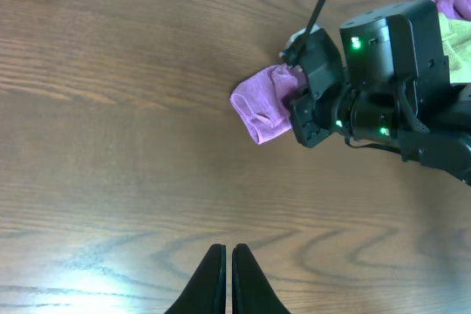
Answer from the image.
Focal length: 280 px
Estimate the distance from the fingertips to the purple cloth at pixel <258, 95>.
387 millimetres

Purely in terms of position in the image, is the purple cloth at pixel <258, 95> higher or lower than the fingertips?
higher

